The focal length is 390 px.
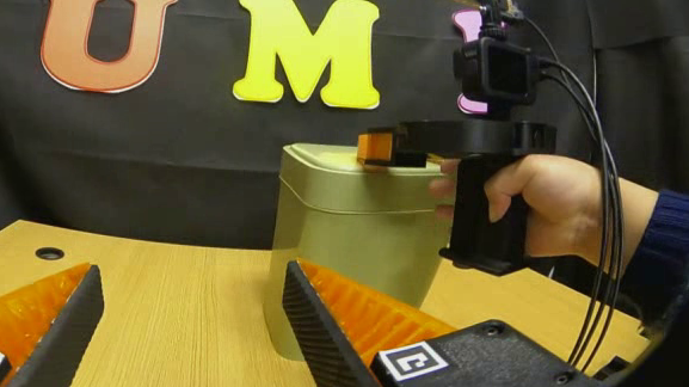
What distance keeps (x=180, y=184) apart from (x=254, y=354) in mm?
462

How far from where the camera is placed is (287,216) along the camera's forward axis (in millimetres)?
445

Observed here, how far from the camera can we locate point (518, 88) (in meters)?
0.258

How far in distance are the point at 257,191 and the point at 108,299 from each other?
1.396 feet

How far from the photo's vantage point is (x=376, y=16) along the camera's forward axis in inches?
32.95

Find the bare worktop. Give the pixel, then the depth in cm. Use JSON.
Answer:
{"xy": [182, 378], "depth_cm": 34.8}

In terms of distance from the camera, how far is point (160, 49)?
0.655 m

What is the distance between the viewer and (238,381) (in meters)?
0.369

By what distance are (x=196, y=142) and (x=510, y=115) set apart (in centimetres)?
63.3

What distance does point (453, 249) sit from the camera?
0.289 metres

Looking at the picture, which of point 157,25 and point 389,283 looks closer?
point 389,283

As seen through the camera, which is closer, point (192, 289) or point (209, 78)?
point (192, 289)

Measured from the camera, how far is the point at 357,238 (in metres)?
0.374

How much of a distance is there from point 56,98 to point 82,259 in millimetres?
381

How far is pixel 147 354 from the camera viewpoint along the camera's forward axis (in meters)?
0.367

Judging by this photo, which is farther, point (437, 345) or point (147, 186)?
point (147, 186)

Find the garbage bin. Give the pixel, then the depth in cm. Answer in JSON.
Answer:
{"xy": [355, 234], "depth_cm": 37.2}

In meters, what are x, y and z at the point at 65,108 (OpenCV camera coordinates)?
(-0.545, -0.177, 0.587)

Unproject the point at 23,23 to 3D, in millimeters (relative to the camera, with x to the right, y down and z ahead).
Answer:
(-635, -379, 492)
